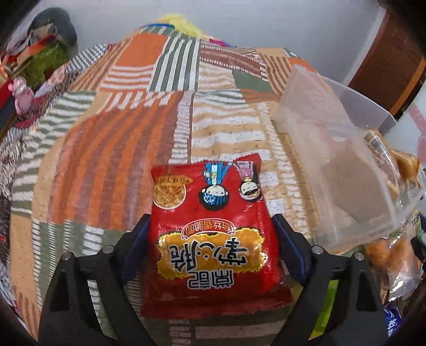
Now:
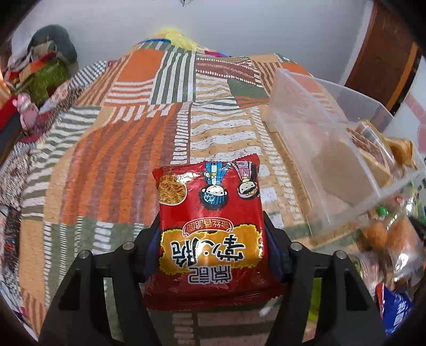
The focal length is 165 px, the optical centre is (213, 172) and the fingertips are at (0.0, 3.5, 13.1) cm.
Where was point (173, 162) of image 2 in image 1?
[172, 161]
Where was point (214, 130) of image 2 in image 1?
[218, 126]
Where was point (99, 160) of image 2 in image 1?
[90, 154]
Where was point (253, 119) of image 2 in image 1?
[262, 117]
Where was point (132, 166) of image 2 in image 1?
[126, 163]
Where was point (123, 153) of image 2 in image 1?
[117, 147]
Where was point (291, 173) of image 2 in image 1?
[300, 181]
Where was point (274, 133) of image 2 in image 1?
[283, 134]
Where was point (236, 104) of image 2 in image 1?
[241, 98]
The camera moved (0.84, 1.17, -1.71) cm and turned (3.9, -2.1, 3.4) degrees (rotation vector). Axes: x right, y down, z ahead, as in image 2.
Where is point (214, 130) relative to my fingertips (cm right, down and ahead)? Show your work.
Match in image 1: (218, 126)
Lens distortion: small
Corrected for the turn = (218, 126) rotated by (-3.9, 2.1, -3.4) degrees = (222, 137)
Parallax in x = 222 - 214 = 8 px, too small to triangulate
Depth ≈ 18.6 cm
Right of the camera ≈ 0.1 cm
Down from the camera ≈ -4.9 cm
From the fingertips = (right, down, depth) - fingertips = (0.1, -4.9, 18.6) - (0.0, 3.5, 13.1) = (0.1, -8.4, 5.5) cm
Would closing now pinch that exact spot? no
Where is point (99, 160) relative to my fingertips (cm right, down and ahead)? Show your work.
Match in image 1: (90, 154)
Lens distortion: noticeable, but triangulation still works here
Corrected for the turn = (90, 154) rotated by (-3.9, 2.1, -3.4) degrees = (99, 173)
Parallax in y = 173 - 160 = 13 px
Pixels from centre = 173 - 172 = 1 px
Depth = (focal length × move down - pixels from centre × move ahead) / parallax = (165 × 1.17 - 1 × (-1.71)) / 13 = (193.05 - (-1.71)) / 13 = 194.76 / 13 = 15.0 cm
Right of the camera ≈ -12.7 cm
Down from the camera ≈ -1.3 cm
From the fingertips = (right, down, depth) - fingertips = (-12.7, -1.3, 15.0) - (0.0, 3.5, 13.1) = (-12.7, -4.8, 1.9) cm
Would closing now pinch that exact spot? no
